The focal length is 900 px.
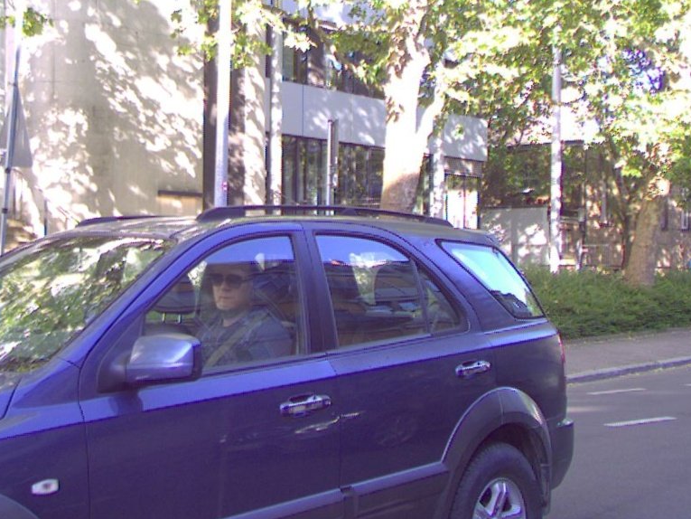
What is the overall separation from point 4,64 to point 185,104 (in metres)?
4.13

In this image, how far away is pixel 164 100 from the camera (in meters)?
19.9

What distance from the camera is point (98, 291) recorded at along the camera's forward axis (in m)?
2.90

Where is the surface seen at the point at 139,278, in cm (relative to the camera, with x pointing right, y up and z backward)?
(-68, -6, -290)

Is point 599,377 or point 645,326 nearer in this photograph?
point 599,377

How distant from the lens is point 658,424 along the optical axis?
9100mm

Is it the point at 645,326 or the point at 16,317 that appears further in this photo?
the point at 645,326

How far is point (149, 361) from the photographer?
4286 millimetres

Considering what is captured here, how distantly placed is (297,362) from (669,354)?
12271 mm

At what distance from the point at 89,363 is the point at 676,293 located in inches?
726

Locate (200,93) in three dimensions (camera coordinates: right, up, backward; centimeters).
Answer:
(-342, 375, -2074)

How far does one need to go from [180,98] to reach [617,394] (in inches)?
490

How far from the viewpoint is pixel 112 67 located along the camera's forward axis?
18843 millimetres

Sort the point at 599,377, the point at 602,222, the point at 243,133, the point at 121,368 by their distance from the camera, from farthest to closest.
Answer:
the point at 602,222 → the point at 243,133 → the point at 599,377 → the point at 121,368

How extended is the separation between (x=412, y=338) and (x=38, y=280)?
5.04 ft

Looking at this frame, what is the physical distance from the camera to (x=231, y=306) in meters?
3.63

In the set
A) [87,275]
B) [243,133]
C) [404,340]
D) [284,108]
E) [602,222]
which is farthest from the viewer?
[602,222]

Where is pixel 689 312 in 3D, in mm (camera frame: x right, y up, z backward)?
(7337, -1106, -21059)

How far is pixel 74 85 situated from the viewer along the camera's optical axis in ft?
60.3

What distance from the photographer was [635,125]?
18704mm

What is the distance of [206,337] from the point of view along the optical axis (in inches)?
145

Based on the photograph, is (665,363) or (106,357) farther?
(665,363)

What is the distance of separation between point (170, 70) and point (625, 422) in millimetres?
13924
